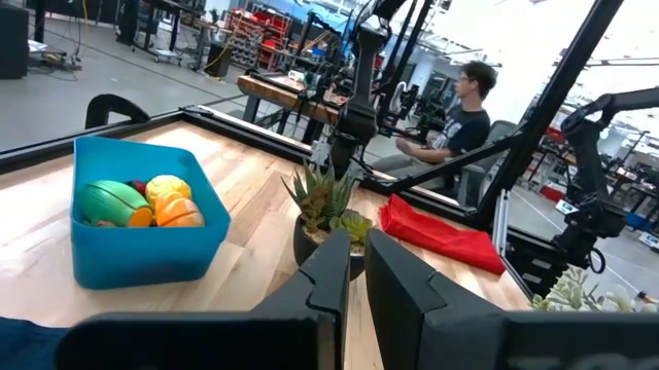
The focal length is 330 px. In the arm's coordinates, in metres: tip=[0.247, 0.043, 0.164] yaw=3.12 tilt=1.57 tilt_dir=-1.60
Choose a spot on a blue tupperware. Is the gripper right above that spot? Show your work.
Blue tupperware: pixel (125, 256)
Going straight down, the gripper lands: below the image
Offset right in the image ~ -0.137 m
Offset up in the image ~ 0.138 m
Image right, in the arm's axes = (cos(yaw), sin(yaw)) = (cos(3.12), sin(3.12)) = (-1.000, 0.022)
Image up, in the arm's axes = (-sin(yaw), cos(yaw)) = (-0.022, -1.000)
Move = offset right * image right + offset up * image up = -0.137 * (-1.000, 0.022) + 0.138 * (-0.022, -1.000) = (0.134, -0.141) m
Target = tip + move = (0.247, 0.043) + (0.134, -0.141) = (0.381, -0.098) m
Length of the move = sqrt(0.134**2 + (-0.141)**2) = 0.195 m
Lined up (within 0.02 m)? 0.195 >= 0.02, so no
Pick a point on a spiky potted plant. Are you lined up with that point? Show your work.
Spiky potted plant: pixel (321, 195)
Going straight down, the gripper lands: below the image
Offset right in the image ~ 0.009 m
Offset up in the image ~ 0.263 m
Image right, in the arm's axes = (cos(yaw), sin(yaw)) = (cos(3.12), sin(3.12)) = (-1.000, 0.022)
Image up, in the arm's axes = (-sin(yaw), cos(yaw)) = (-0.022, -1.000)
Move = offset right * image right + offset up * image up = 0.009 * (-1.000, 0.022) + 0.263 * (-0.022, -1.000) = (-0.015, -0.263) m
Target = tip + move = (0.247, 0.043) + (-0.015, -0.263) = (0.232, -0.220) m
Length of the move = sqrt((-0.015)**2 + (-0.263)**2) = 0.263 m
Lined up (within 0.02 m)? 0.263 >= 0.02, so no
